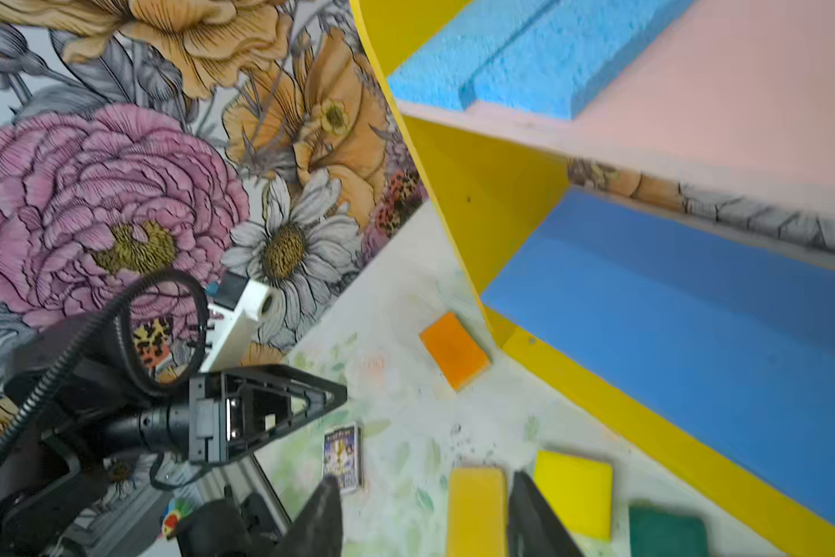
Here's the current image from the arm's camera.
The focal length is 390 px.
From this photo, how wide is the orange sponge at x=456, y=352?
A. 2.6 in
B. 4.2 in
A
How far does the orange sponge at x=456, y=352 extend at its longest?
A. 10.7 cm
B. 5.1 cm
A
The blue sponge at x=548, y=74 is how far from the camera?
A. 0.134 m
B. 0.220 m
B
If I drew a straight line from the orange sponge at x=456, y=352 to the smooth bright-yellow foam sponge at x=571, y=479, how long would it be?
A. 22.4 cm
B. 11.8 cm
A
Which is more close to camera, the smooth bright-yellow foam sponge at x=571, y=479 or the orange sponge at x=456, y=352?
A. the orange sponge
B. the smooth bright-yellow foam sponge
B
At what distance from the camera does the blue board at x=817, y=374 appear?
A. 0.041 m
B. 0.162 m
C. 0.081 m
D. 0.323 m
D
